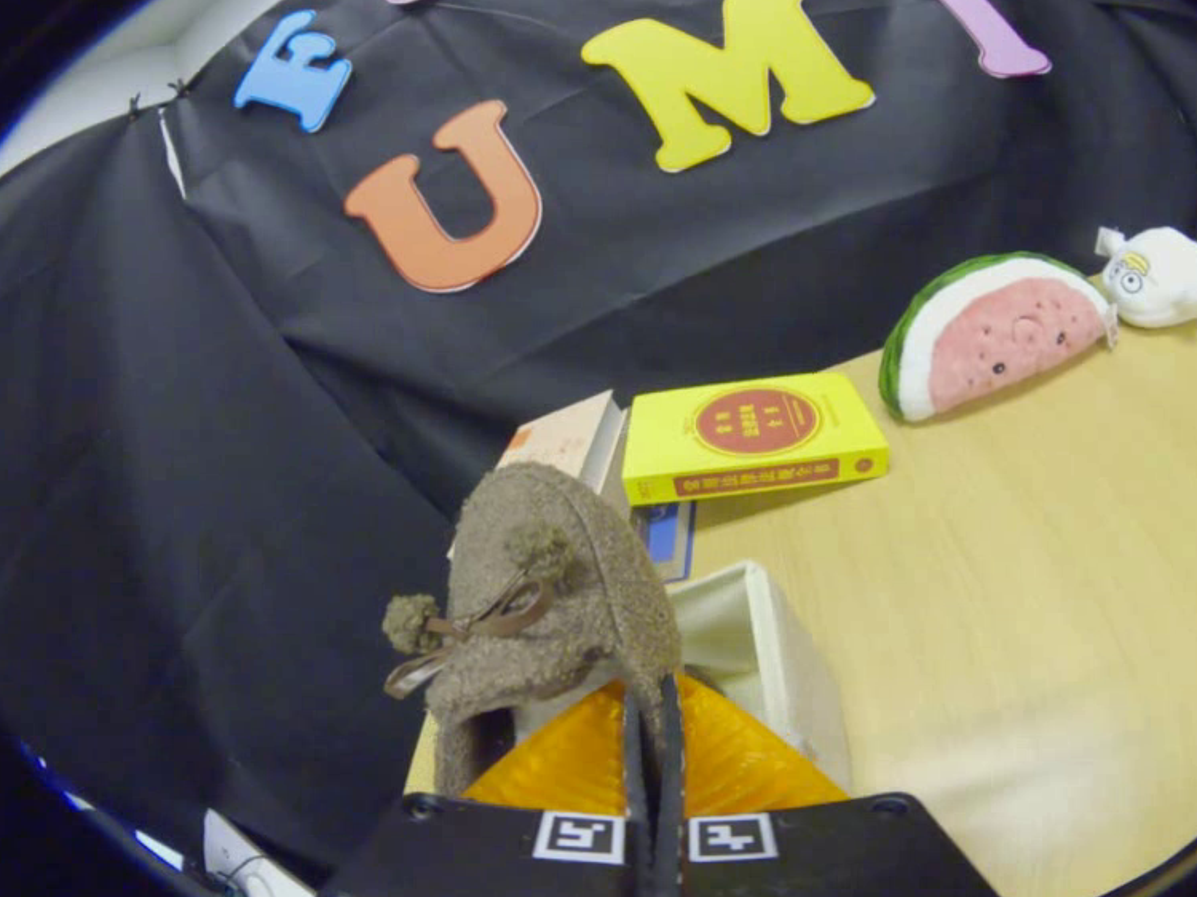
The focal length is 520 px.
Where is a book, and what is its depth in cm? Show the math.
Location: (755, 436)
Edges: (624, 451), (876, 421)
Apparent size = √((876 − 624)² + (451 − 421)²) = 254 px
True size ≈ 27.1 cm
Distance from the camera = focal length × true size / apparent size = 520 × 27.1 / 254 = 55.5 cm
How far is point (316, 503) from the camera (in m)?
0.771
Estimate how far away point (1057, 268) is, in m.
0.429
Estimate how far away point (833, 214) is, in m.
0.669
